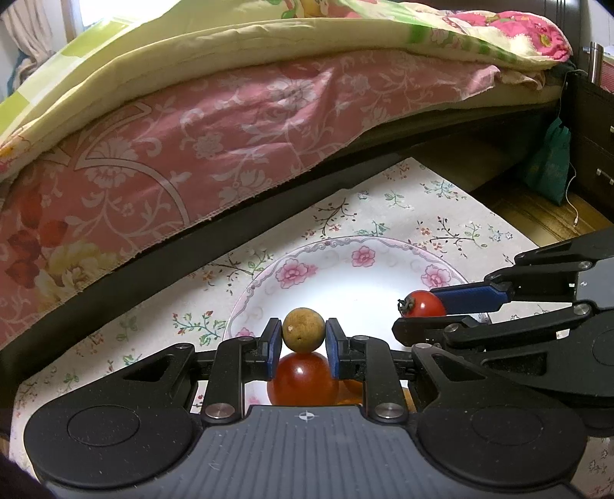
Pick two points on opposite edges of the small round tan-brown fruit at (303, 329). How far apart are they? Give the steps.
Physical span ≈ 2.5 cm
Edges: (303, 307), (303, 353)
Apparent span = 353 - 307 = 46 px
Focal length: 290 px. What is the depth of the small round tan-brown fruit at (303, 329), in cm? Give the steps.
Distance from the camera = focal length × physical span / apparent span = 290 × 2.5 / 46 = 15.8 cm
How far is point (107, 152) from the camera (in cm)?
16.5
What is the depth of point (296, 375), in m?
0.145
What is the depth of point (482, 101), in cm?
35.4
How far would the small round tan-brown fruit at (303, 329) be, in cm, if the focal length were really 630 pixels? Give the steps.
Distance from the camera = focal length × physical span / apparent span = 630 × 2.5 / 46 = 34.2 cm
